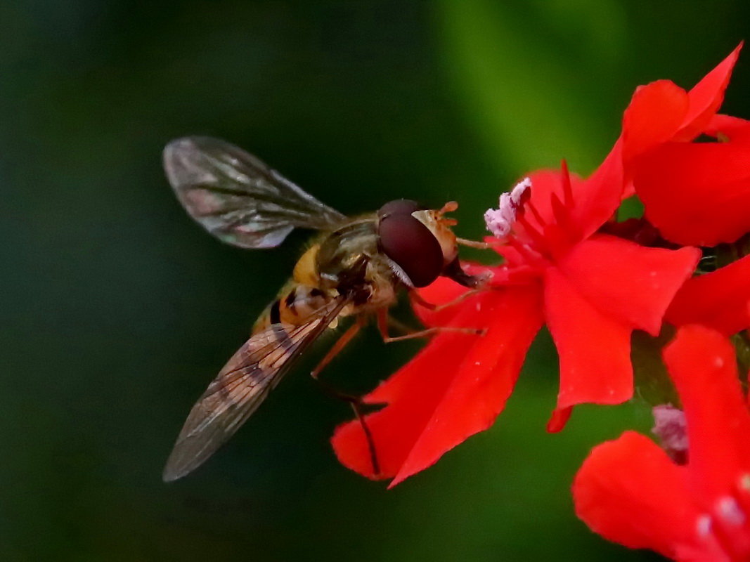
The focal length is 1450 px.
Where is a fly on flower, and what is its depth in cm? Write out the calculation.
Location: (313, 287)
Edges: (166, 479), (398, 200)
Size in pixels = sqrt((398 - 166)^2 + (479 - 200)^2) = 363 px
Physical size: about 1.3 cm
Distance from the camera = focal length * physical size / size in pixels = 1450 * 1.3 / 363 = 5.2 cm
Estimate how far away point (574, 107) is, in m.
0.070
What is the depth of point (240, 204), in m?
0.056
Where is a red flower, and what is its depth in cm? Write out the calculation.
Location: (512, 317)
Edges: (356, 471), (623, 239)
Size in pixels = sqrt((623 - 356)^2 + (471 - 239)^2) = 354 px
Physical size: about 1.1 cm
Distance from the camera = focal length * physical size / size in pixels = 1450 * 1.1 / 354 = 4.5 cm
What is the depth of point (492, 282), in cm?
4.6
